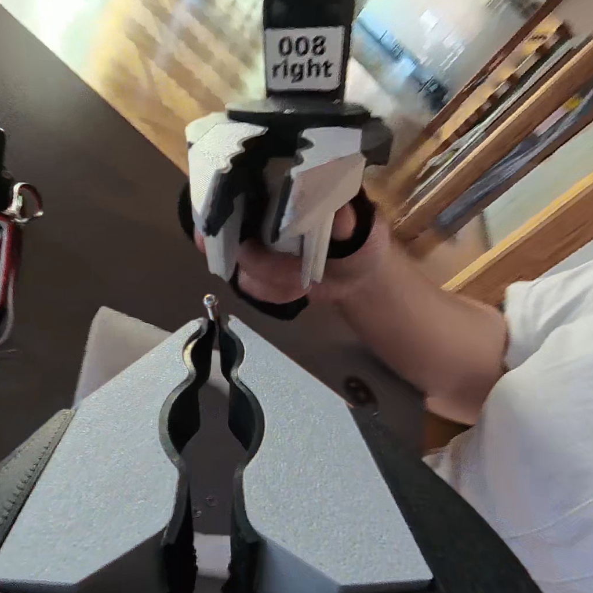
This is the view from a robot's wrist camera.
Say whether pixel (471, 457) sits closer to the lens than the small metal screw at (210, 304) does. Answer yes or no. no
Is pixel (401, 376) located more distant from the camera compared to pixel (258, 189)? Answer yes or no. yes
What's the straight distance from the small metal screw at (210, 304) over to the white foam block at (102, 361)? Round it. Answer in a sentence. The white foam block at (102, 361) lies at a distance from the small metal screw at (210, 304) of about 3 inches.
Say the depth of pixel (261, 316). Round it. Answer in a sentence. The distance between the lens and pixel (261, 316) is 13 inches.
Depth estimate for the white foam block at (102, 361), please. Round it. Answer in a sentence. The distance between the lens and the white foam block at (102, 361) is 8 inches.
